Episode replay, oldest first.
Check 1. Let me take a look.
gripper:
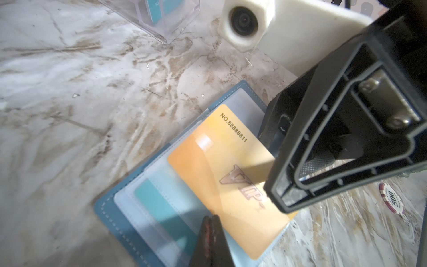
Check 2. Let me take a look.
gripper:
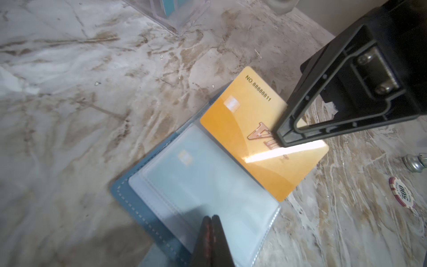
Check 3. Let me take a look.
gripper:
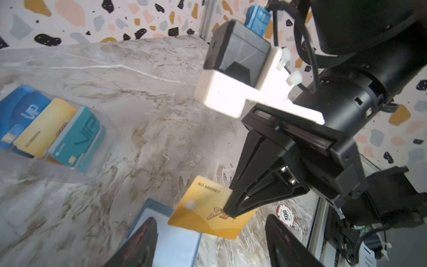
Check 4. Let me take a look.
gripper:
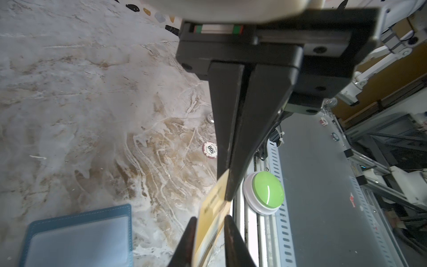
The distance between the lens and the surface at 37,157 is 21 centimeters.
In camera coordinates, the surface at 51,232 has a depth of 18 centimeters.
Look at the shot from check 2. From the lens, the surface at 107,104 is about 12 centimeters away.
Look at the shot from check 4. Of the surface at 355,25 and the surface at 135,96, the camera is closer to the surface at 355,25.
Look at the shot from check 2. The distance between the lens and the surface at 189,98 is 14 centimeters.
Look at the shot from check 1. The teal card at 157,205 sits 9 centimeters from the camera.
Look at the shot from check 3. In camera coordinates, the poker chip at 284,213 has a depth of 31 centimeters.
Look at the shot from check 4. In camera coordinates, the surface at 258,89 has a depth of 8 centimeters.
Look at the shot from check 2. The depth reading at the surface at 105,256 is 8 centimeters.
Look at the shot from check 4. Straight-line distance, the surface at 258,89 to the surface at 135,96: 31 centimeters.
